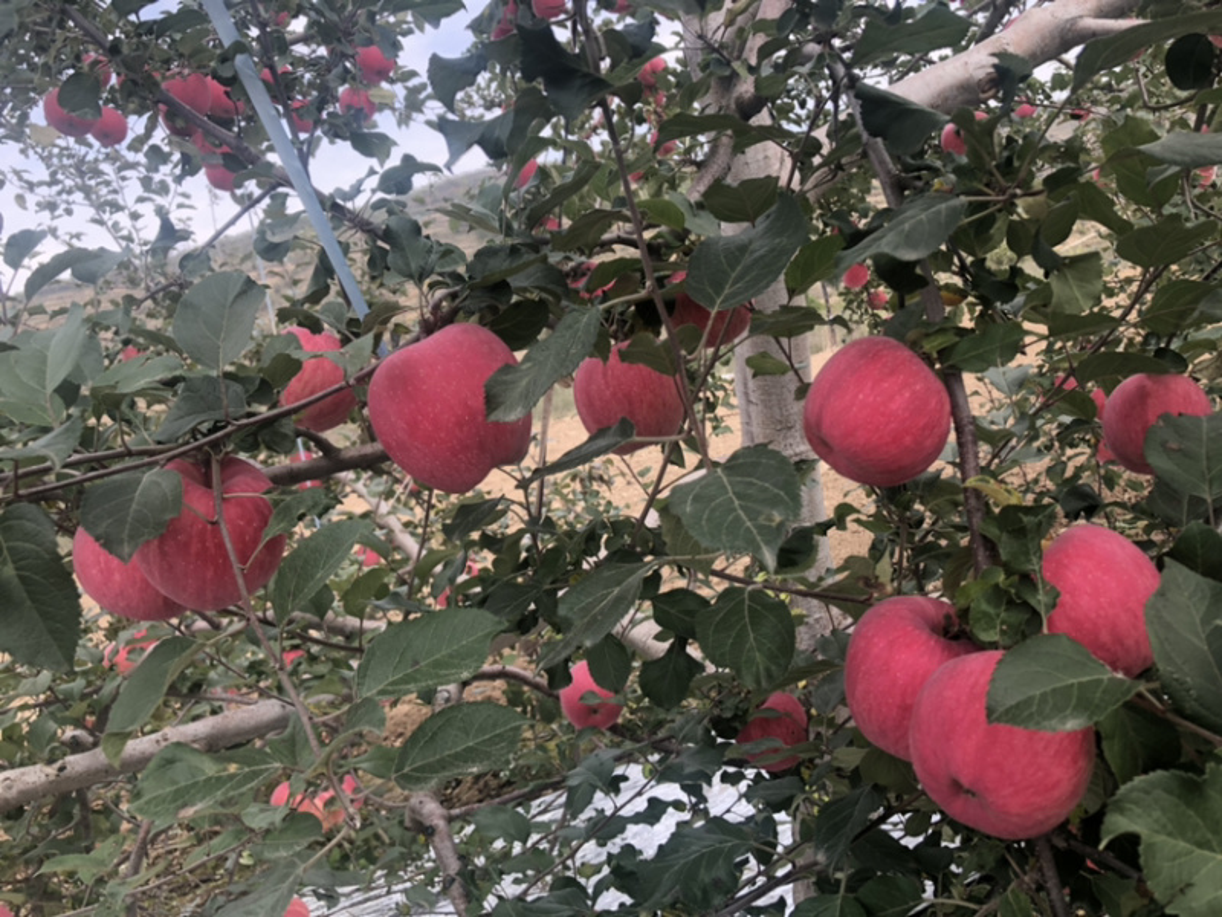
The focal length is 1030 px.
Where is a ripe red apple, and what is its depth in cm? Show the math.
Location: (993, 757)
Opposite edges: (918, 694), (1066, 816)
Size in the image = √((1066 - 918)² + (816 - 694)²) = 192 px
Actual size ≈ 8.7 cm
Depth = focal length · actual size / size in the image = 1030 · 8.7 / 192 = 46.7 cm
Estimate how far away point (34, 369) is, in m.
0.530
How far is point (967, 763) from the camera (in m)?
0.465
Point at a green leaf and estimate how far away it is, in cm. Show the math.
Location: (1054, 686)
Opposite edges: (989, 686), (1140, 686)
Size in the image = 1140 - 989 = 151 px
Actual size ≈ 6.1 cm
Depth = focal length · actual size / size in the image = 1030 · 6.1 / 151 = 41.6 cm
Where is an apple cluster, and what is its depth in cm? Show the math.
Location: (955, 677)
Opposite edges: (906, 760), (1150, 561)
Size in the image = √((1150 - 906)² + (760 - 561)²) = 315 px
Actual size ≈ 14.9 cm
Depth = focal length · actual size / size in the image = 1030 · 14.9 / 315 = 48.7 cm
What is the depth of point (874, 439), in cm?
55.9
